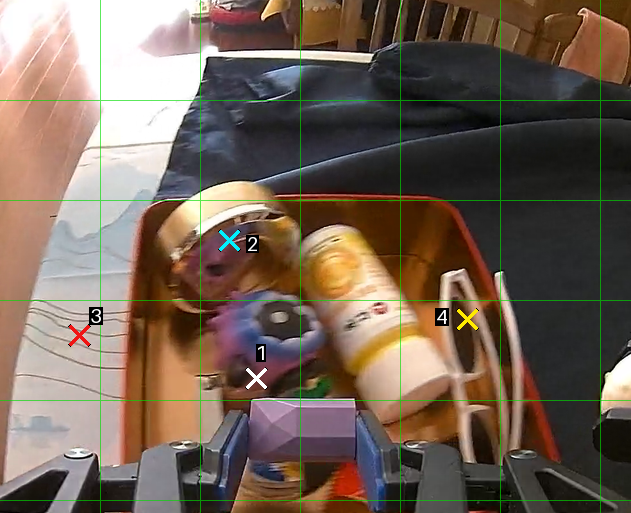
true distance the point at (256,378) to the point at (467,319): 11.1 cm.
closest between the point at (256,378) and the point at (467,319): The point at (256,378).
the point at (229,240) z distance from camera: 23.1 cm.
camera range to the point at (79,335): 25.8 cm.
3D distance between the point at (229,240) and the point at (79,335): 11.5 cm.
